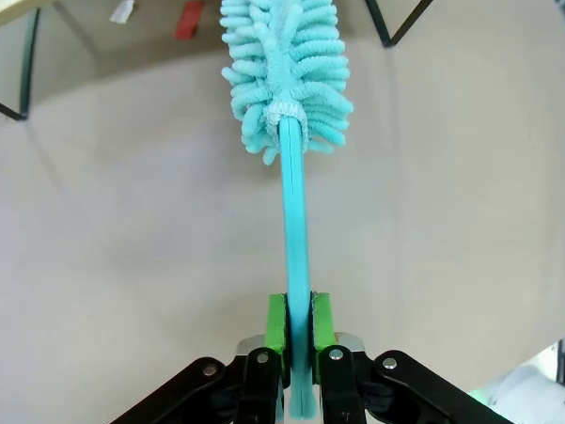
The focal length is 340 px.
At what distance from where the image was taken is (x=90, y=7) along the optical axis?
297 mm

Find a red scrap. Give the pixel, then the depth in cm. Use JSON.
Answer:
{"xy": [191, 18], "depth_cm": 30.9}

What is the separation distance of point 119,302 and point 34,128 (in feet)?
0.664

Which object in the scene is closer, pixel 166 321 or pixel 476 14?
pixel 166 321

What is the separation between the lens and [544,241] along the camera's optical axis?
33.9 cm

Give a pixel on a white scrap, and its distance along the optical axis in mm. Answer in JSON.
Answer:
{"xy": [122, 10], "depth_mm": 301}

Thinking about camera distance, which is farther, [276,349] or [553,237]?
[553,237]

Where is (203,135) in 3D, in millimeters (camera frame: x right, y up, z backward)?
(-72, 70, -302)

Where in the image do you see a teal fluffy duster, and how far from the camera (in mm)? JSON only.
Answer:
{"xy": [284, 70], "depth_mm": 141}

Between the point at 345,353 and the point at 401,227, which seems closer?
the point at 345,353

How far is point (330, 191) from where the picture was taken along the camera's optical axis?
1.021ft

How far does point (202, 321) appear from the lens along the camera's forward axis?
290 mm

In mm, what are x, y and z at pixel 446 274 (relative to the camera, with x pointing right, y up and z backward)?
(168, -63, -319)

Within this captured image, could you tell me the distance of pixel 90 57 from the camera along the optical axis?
294 millimetres

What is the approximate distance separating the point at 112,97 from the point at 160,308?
0.208 meters

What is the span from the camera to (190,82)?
30.4 cm

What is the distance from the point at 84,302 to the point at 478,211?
0.413 metres

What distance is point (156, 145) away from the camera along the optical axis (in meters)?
0.296

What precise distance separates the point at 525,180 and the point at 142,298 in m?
0.439

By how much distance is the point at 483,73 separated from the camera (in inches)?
13.50
